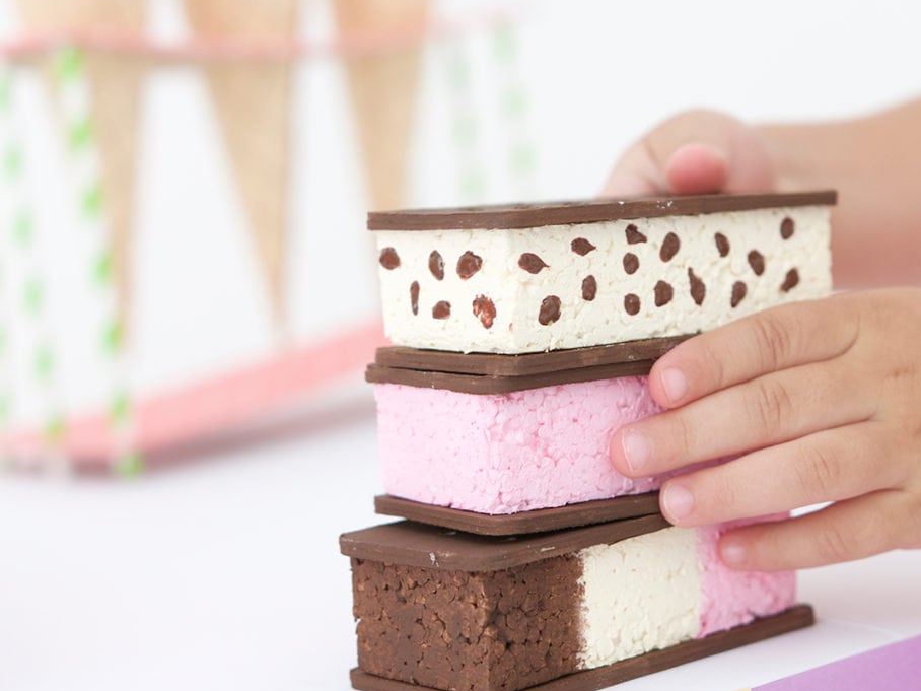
3D distance between the pink strawberry ice cream sandwich at [508, 445] and the vanilla ice cream layer at [598, 279]:
41 mm.
depth to the paper straw at [98, 251]:
975 mm.
the pink strawberry ice cream sandwich at [508, 445] camera depth:
527 mm.
the stack of ice cream sandwich at [536, 443] distance from lens:
532 mm.
depth reading for the neapolitan ice cream sandwich at [546, 609]:
534 mm.
measured depth of the vanilla ice cream layer at [598, 279]:
538 mm.
pixel [653, 288] z distance from camera:
548 mm.
pixel [666, 516] depth estimate:
548 mm.
